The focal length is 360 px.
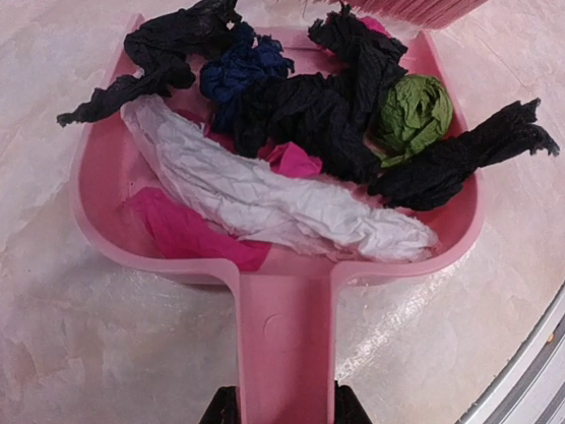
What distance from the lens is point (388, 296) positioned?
0.136 m

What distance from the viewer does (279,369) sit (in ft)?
0.275

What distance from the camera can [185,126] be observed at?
112 mm

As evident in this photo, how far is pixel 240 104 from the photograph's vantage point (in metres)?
0.125

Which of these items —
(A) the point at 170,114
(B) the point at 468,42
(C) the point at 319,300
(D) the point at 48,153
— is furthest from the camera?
(B) the point at 468,42

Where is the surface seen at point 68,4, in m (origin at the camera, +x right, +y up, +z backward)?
(-0.122, 0.120, -0.157)

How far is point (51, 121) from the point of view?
141 millimetres

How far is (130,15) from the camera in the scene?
0.157 metres

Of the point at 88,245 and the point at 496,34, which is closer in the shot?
the point at 88,245

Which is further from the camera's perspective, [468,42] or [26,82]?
[468,42]

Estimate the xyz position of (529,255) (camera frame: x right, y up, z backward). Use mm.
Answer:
(121, -20, -146)

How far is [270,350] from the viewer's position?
8.7cm

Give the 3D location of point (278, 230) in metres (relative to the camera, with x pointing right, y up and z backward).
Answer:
(-0.001, -0.006, -0.115)

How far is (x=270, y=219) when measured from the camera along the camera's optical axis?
4.48 inches

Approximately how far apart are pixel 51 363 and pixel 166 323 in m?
0.056

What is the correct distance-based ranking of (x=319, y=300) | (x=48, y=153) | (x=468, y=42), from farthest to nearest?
1. (x=468, y=42)
2. (x=48, y=153)
3. (x=319, y=300)

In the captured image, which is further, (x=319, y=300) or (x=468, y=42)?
(x=468, y=42)

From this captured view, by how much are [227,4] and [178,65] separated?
0.034 metres

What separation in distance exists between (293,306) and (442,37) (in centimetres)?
16.8

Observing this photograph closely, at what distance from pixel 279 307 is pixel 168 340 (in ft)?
0.195

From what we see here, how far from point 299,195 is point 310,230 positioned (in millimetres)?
11

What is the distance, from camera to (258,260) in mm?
117

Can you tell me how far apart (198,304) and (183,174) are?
50mm
